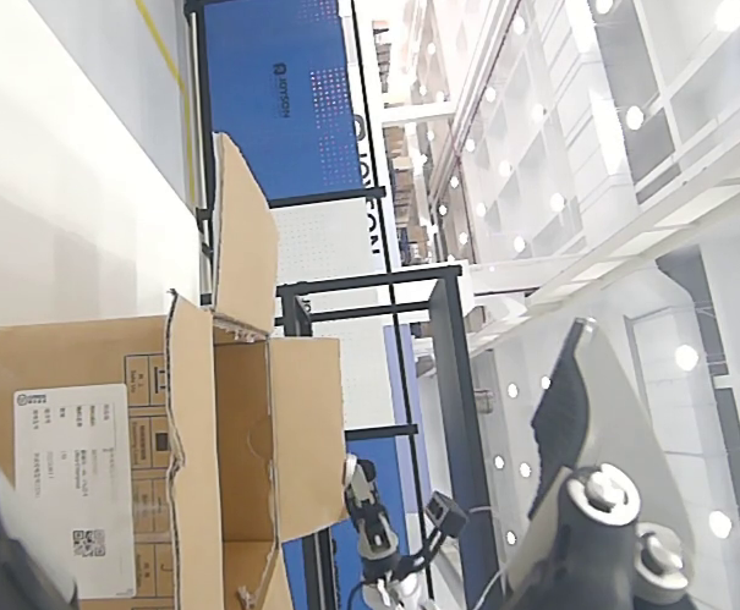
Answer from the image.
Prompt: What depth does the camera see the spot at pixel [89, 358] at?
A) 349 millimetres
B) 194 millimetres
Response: A

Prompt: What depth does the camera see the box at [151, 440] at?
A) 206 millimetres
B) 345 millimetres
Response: B

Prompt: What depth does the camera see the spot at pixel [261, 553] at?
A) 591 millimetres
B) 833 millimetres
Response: A

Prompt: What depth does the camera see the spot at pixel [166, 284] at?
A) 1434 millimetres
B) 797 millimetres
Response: B

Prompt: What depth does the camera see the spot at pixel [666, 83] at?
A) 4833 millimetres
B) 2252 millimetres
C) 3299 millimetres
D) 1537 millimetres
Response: A

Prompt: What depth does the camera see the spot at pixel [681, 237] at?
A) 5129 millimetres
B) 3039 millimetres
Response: A

